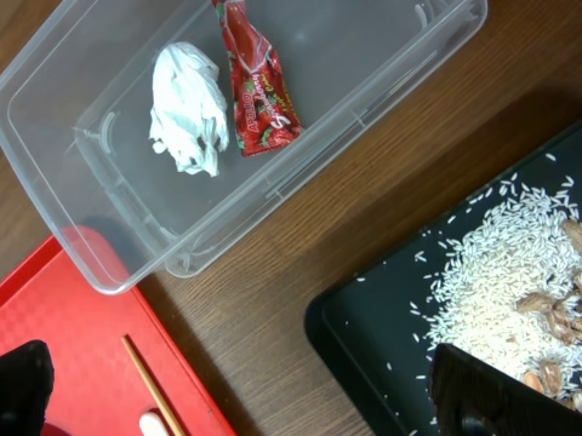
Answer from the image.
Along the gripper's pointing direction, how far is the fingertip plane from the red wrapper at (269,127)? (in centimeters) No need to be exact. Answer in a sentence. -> The approach-axis offset between the TCP and the red wrapper at (269,127) is 23 centimeters.
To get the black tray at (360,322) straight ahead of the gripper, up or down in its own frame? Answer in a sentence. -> In the gripper's own frame, pointing straight at the black tray at (360,322) requires the gripper to move down.
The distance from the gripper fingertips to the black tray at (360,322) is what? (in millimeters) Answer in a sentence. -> The distance from the fingertips to the black tray at (360,322) is 236 millimeters.
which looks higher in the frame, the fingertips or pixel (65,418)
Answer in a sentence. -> In the frame, the fingertips appear higher than pixel (65,418).
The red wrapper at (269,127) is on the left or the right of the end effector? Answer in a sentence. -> Measured against the claw, the red wrapper at (269,127) lies right.
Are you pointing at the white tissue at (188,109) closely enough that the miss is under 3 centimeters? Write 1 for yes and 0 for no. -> 0
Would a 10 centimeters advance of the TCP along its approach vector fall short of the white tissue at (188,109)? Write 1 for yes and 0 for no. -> 1
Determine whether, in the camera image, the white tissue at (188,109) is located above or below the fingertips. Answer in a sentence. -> In the camera image, the white tissue at (188,109) is above the fingertips.
